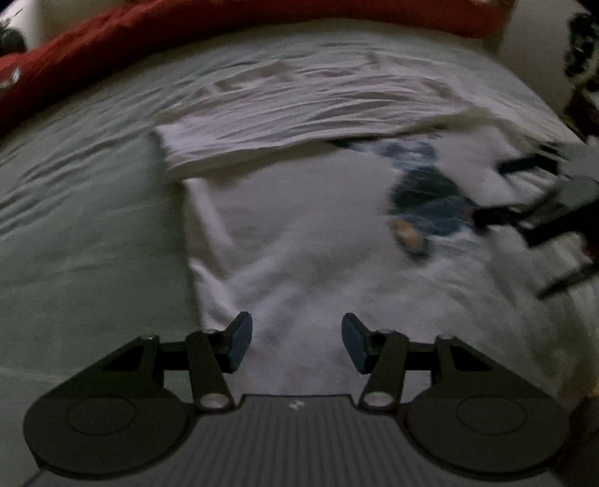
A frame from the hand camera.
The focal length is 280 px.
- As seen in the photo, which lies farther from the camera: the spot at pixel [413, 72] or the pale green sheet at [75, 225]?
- the spot at pixel [413, 72]
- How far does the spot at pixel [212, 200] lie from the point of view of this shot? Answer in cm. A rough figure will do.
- about 21cm
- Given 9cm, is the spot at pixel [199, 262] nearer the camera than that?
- no
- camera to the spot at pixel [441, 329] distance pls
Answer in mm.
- about 160mm
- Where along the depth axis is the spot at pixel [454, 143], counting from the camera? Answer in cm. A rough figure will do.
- about 24cm
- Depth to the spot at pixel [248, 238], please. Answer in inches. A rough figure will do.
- about 7in
